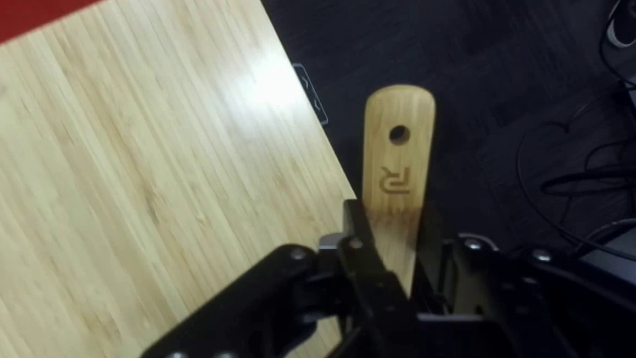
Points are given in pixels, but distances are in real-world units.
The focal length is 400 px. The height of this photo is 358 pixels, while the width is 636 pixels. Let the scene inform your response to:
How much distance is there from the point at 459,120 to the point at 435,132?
0.272ft

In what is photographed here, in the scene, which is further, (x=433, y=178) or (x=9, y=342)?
(x=433, y=178)

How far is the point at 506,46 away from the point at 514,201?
1.529ft

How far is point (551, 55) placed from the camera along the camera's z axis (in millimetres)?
1218

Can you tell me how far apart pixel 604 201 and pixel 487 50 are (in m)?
0.595

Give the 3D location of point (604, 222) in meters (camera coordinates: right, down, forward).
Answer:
(0.890, 0.134, 1.246)

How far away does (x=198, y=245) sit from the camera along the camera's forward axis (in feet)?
0.937

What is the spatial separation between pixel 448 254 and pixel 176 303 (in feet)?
0.709

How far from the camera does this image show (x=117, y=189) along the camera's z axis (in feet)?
0.919

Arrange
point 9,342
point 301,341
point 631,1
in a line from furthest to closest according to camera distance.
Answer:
1. point 631,1
2. point 9,342
3. point 301,341

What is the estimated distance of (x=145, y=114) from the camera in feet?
0.925

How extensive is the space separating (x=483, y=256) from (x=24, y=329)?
11.85 inches

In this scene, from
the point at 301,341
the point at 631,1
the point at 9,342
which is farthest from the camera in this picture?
the point at 631,1

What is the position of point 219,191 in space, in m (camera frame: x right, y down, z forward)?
(-0.070, 0.009, 0.287)

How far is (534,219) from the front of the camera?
1.222m

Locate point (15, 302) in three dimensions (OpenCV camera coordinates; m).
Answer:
(-0.204, 0.083, 0.273)

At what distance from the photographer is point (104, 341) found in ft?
0.916

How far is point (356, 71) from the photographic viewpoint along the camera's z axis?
116.1cm

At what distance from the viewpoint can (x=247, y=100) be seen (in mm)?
289

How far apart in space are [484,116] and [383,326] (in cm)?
123.3

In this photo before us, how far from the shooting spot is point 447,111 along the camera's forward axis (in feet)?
3.889

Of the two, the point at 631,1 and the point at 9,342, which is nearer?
the point at 9,342

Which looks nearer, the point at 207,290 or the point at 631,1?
the point at 207,290
